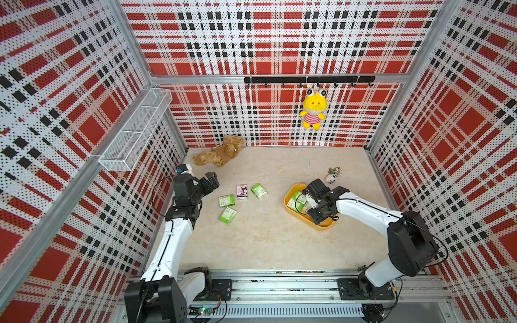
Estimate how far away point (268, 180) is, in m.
1.093
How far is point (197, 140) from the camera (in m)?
1.250
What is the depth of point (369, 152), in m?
1.237
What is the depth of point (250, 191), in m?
1.031
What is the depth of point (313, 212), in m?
0.805
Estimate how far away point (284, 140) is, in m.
1.274
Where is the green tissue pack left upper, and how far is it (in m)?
(227, 200), 0.973 m
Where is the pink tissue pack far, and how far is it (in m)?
(241, 190), 1.013 m
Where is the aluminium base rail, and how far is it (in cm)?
(266, 295), 74.4 cm
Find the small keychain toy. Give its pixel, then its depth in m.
(330, 178), 1.069 m
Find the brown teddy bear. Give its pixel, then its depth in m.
(231, 145), 1.069 m
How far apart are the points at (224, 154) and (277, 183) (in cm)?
32.8
